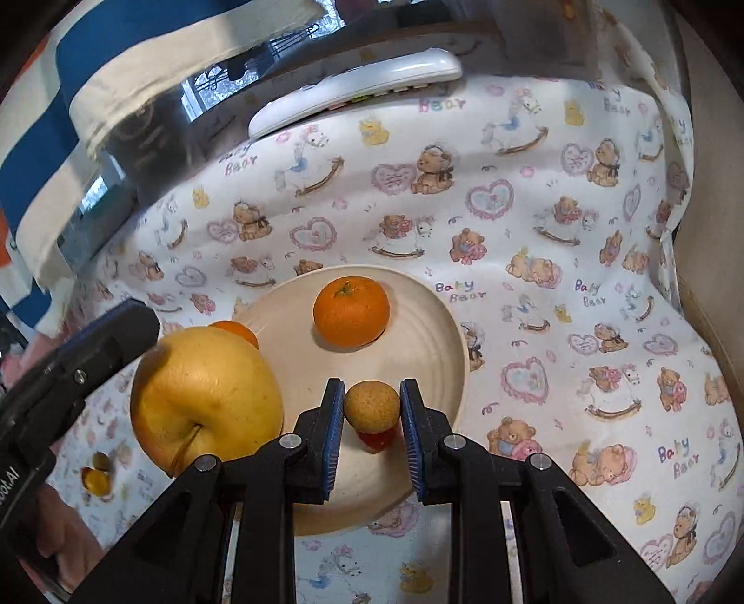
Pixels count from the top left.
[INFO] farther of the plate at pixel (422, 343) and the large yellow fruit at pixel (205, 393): the plate
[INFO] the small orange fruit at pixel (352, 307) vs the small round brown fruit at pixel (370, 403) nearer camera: the small round brown fruit
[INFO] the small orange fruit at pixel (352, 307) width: 5 cm
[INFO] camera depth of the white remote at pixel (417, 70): 11 cm
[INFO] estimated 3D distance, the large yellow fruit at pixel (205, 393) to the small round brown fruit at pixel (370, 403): 7 cm
